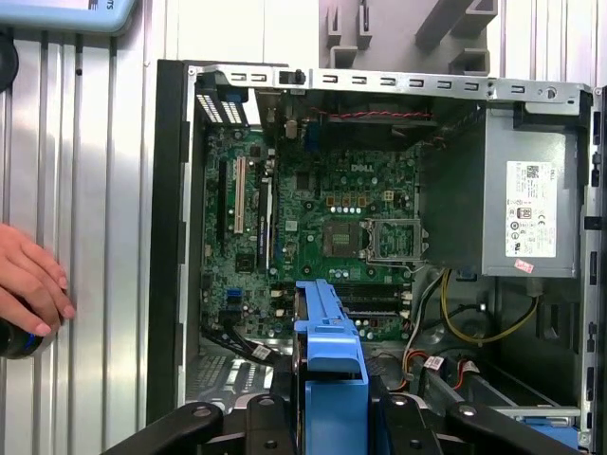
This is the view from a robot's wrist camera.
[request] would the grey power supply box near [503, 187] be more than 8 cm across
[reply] Yes
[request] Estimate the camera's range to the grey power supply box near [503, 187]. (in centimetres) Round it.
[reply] 30 cm
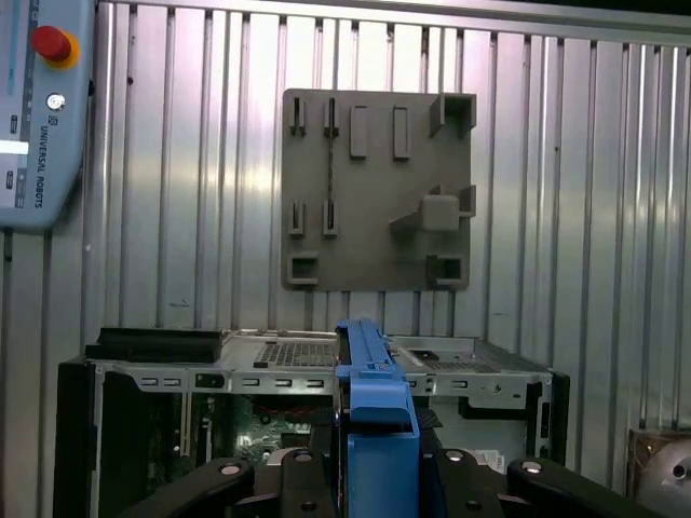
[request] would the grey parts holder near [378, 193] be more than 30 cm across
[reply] No
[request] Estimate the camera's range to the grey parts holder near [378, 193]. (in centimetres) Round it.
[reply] 47 cm
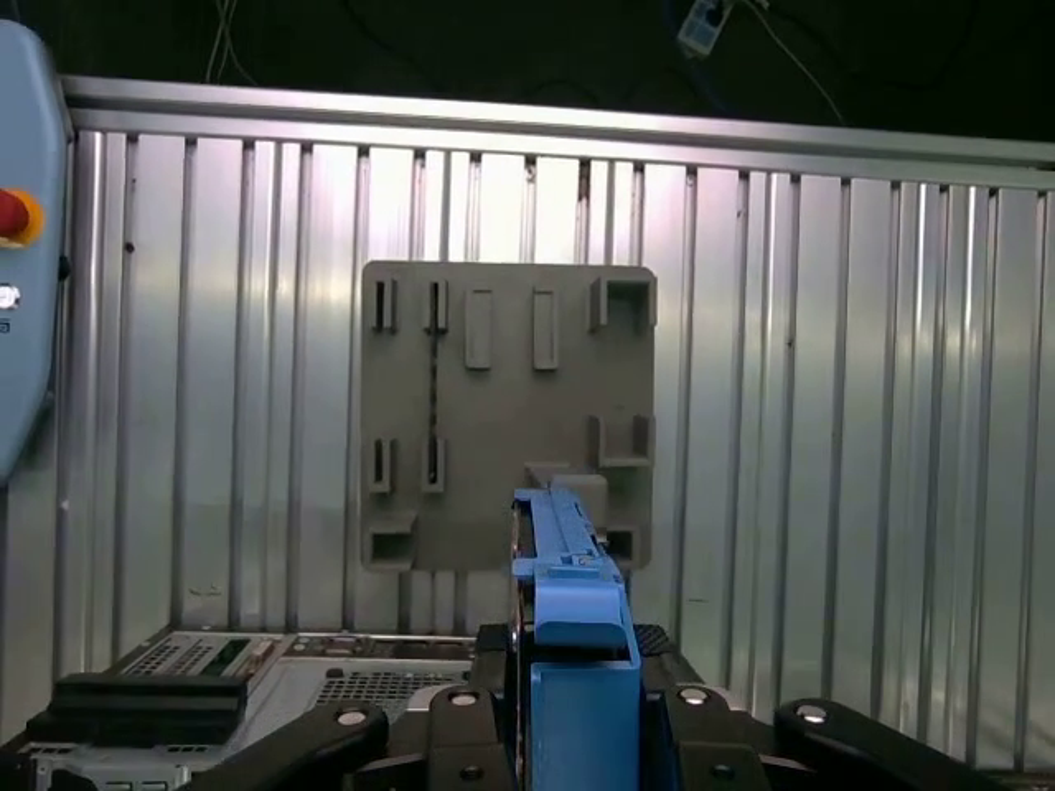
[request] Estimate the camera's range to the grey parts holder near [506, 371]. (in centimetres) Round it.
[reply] 46 cm
